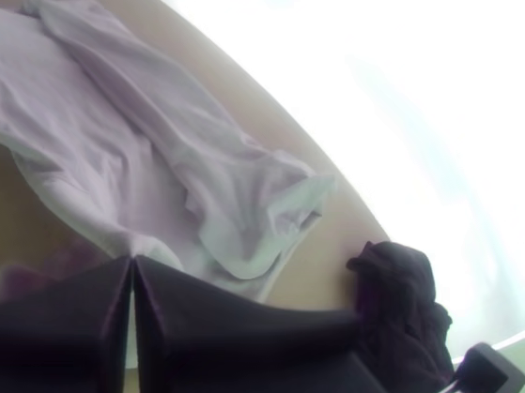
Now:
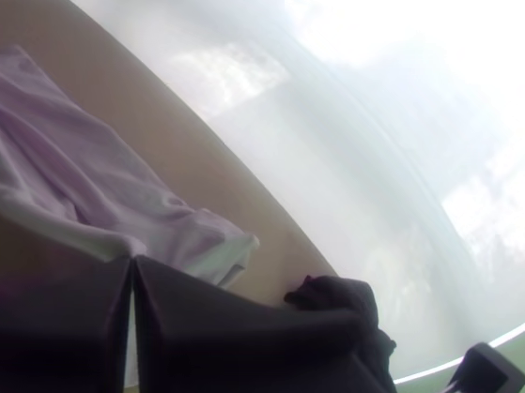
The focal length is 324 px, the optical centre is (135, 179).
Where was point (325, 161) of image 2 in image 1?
[378, 122]
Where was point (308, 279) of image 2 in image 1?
[369, 245]
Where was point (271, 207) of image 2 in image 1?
[327, 168]
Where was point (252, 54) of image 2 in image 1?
[298, 10]
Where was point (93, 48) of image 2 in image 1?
[130, 4]
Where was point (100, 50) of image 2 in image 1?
[137, 6]
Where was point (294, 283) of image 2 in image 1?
[355, 250]
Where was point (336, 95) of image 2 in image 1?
[388, 51]
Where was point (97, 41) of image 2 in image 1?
out of view
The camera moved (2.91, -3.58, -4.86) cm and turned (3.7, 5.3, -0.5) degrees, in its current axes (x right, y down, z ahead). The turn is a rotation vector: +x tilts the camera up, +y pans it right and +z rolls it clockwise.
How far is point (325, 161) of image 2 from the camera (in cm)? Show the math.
In image 1: (378, 122)
Lens distortion: too large to triangulate
Estimated depth ≈ 57.4 cm
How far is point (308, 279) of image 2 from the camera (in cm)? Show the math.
In image 1: (369, 245)
Lens distortion: too large to triangulate
Estimated depth ≈ 44.5 cm
